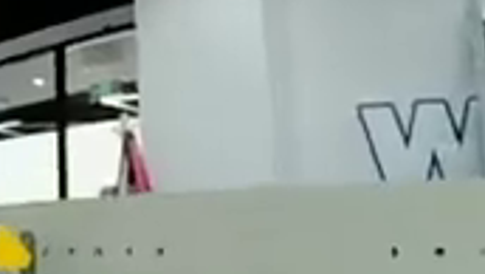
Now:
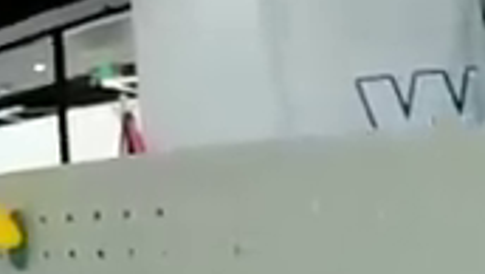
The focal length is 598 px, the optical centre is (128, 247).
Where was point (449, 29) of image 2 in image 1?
[452, 58]
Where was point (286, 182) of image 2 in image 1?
[324, 227]
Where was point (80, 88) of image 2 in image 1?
[79, 105]
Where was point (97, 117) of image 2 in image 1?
[96, 134]
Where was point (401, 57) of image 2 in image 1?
[403, 85]
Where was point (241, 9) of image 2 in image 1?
[245, 33]
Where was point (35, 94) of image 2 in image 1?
[34, 109]
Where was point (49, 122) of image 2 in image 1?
[47, 138]
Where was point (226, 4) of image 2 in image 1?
[231, 27]
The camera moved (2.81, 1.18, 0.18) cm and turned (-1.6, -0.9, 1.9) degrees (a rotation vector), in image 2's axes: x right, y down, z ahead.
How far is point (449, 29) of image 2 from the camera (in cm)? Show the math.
In image 1: (452, 58)
Lens distortion: too large to triangulate
Depth ≈ 226.6 cm
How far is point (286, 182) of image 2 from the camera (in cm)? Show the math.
In image 1: (324, 227)
Lens distortion: too large to triangulate
Depth ≈ 32.4 cm
